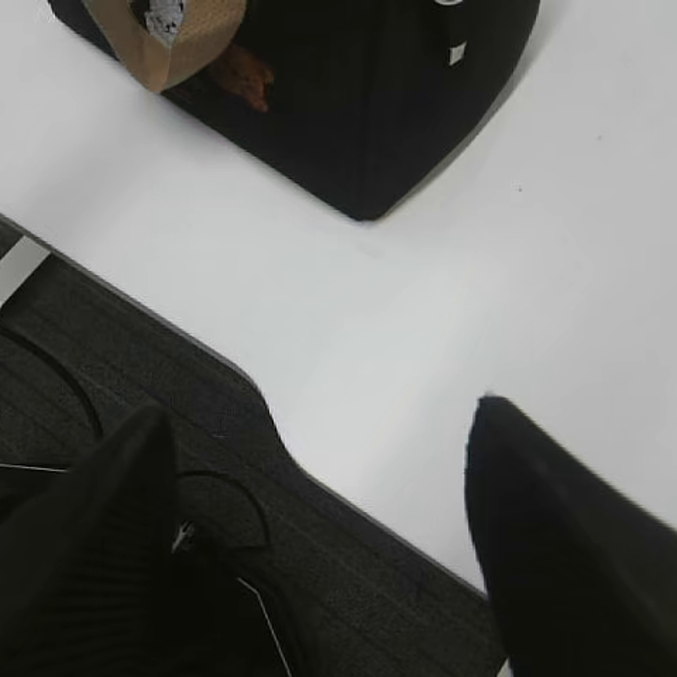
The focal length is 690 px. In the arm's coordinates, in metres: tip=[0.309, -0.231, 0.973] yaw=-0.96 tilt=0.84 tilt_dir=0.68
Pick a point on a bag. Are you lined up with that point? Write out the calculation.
Bag: at (353, 95)
Where the gripper would land, going straight down: (363, 596)
Error right in the image ≈ 0.008 m
Error up in the image ≈ 0.180 m
Image right, in the arm's axes = (cos(yaw), sin(yaw)) = (cos(-0.96), sin(-0.96)) = (0.574, -0.819)
Image up, in the arm's axes = (-sin(yaw), cos(yaw)) = (0.819, 0.574)
Move = error right × image right + error up × image up = 0.008 × (0.574, -0.819) + 0.180 × (0.819, 0.574) = (0.152, 0.097) m
Goal = tip + move = (0.309, -0.231) + (0.152, 0.097) = (0.461, -0.134) m
Distance to move = √(0.152² + 0.097²) = 0.180 m
Lined up (within 0.02 m)? 0.180 ≥ 0.02, so no
